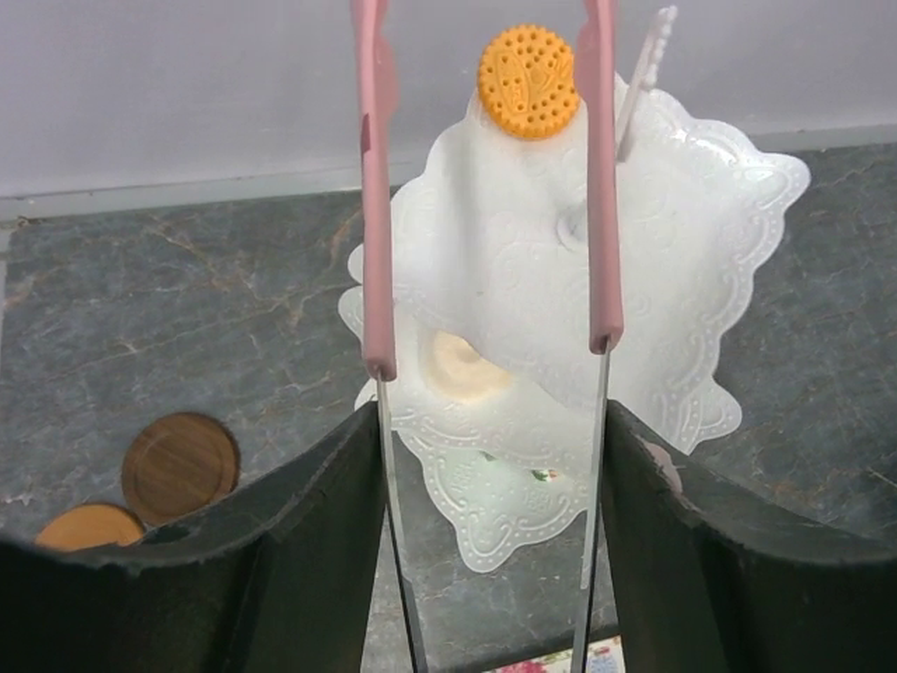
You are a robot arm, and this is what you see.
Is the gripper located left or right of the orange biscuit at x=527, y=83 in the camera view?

Left

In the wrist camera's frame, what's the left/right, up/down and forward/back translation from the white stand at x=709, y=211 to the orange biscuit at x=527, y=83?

7.7 centimeters to the left, then 5.7 centimeters up, then 0.7 centimeters forward

